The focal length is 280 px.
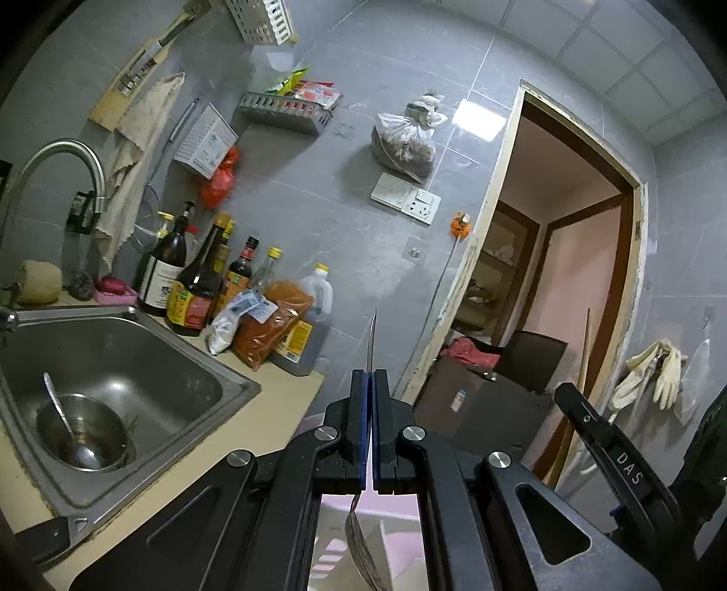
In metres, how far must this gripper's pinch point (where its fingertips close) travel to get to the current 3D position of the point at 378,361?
0.580

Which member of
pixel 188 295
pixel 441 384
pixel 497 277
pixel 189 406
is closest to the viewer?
pixel 189 406

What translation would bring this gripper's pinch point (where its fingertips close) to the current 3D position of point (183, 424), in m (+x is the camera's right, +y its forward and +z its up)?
(-0.330, 0.266, -0.180)

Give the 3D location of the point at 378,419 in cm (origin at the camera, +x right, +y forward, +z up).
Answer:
(0.5, 9.0, -3.8)

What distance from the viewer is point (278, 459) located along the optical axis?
6.8 centimetres

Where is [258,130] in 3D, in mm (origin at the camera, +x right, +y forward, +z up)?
(-323, 681, 538)

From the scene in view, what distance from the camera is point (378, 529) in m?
0.120

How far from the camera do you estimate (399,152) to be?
0.601 m

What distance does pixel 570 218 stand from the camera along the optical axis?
4.837ft

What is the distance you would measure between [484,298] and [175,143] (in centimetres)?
208.4

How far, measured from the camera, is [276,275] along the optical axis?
691 mm

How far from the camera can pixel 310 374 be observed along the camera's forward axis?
25.81 inches

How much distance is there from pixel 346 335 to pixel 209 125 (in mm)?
626

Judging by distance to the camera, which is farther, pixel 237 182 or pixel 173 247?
pixel 237 182

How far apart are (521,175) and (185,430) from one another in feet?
7.845

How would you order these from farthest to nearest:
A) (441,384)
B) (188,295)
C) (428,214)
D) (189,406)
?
(441,384) → (428,214) → (188,295) → (189,406)

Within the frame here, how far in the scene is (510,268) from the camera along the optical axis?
1.948 meters

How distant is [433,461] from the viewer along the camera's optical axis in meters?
0.065

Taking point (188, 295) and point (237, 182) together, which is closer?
point (188, 295)

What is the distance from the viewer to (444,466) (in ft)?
0.207

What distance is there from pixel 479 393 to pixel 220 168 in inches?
47.79

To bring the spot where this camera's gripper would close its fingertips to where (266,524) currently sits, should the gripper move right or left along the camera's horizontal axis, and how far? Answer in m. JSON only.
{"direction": "left", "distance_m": 0.021}

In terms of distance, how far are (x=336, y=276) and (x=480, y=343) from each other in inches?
57.52

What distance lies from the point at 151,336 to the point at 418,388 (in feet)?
2.118

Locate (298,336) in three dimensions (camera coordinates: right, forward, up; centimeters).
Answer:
(-14.4, 59.2, -6.3)

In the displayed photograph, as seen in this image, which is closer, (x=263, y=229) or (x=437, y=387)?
(x=263, y=229)

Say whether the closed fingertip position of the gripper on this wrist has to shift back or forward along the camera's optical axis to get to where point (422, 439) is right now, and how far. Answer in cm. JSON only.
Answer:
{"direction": "back", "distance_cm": 5.5}
